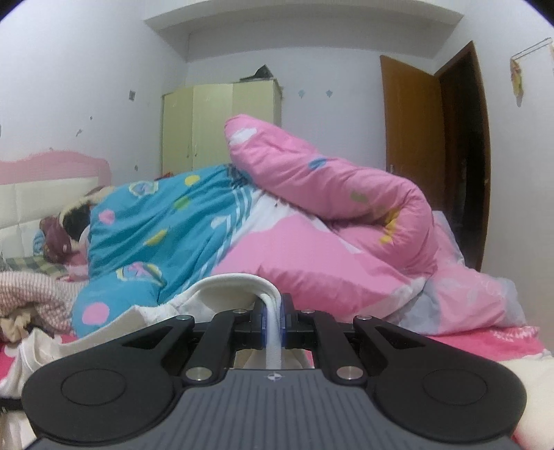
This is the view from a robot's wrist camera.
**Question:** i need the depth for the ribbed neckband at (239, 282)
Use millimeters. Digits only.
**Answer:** 125

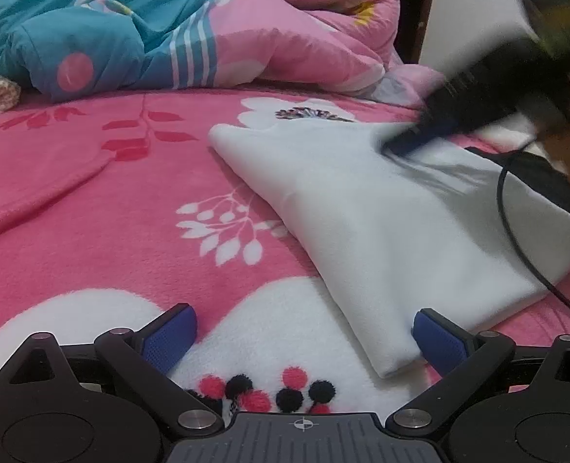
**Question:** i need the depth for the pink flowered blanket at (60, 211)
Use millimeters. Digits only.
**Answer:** 192

